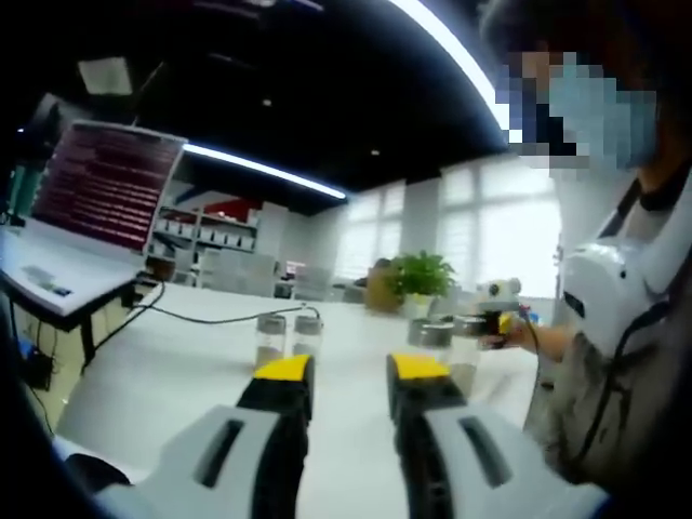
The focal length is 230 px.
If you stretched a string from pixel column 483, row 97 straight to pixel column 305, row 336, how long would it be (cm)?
Around 225.4 cm, point to point.
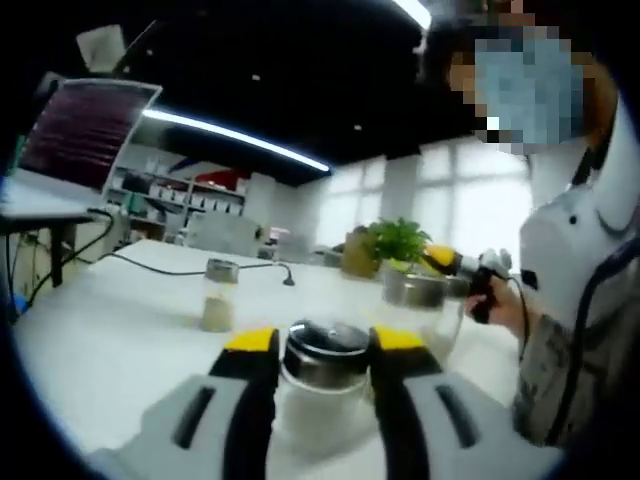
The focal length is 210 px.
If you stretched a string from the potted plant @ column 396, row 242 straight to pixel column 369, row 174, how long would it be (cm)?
Around 299.7 cm, point to point.
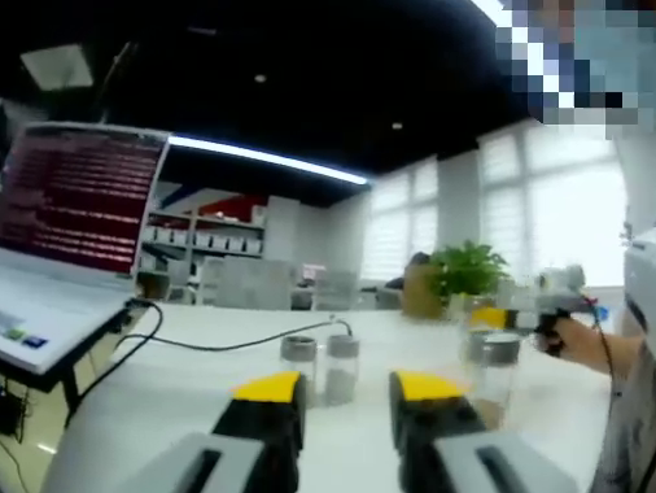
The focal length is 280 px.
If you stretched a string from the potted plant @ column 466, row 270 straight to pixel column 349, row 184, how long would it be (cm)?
Around 436.0 cm, point to point.
